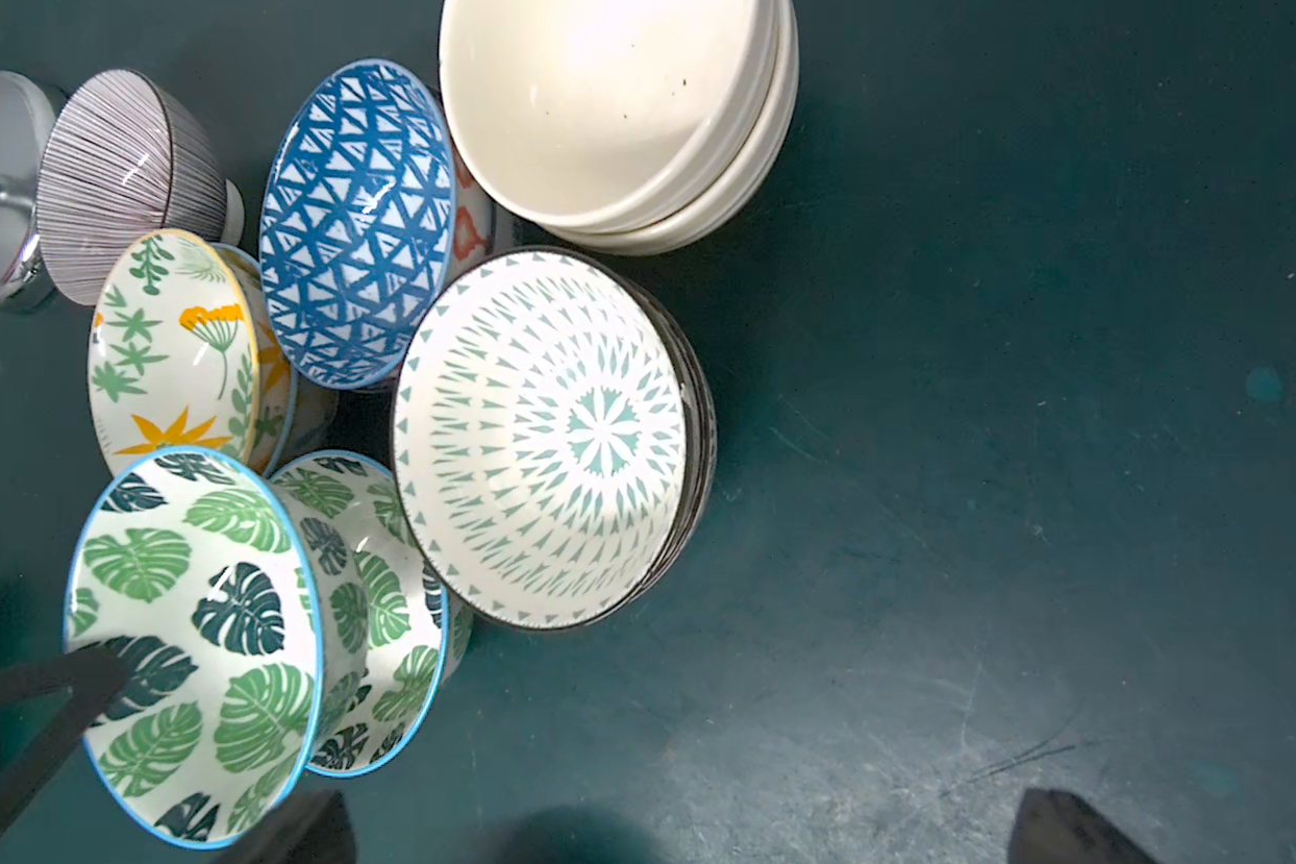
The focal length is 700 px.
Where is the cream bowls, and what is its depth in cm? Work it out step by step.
Location: (619, 32)
Endpoints: (439, 40), (797, 40)
Size in the image = 797 - 439 = 358 px
Real size ≈ 12.2 cm
Depth = focal length * real size / size in the image = 700 * 12.2 / 358 = 23.9 cm
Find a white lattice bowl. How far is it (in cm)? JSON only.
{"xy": [542, 438], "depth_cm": 28.6}
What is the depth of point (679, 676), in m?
0.284
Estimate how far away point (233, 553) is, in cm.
26.3
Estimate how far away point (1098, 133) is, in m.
0.237
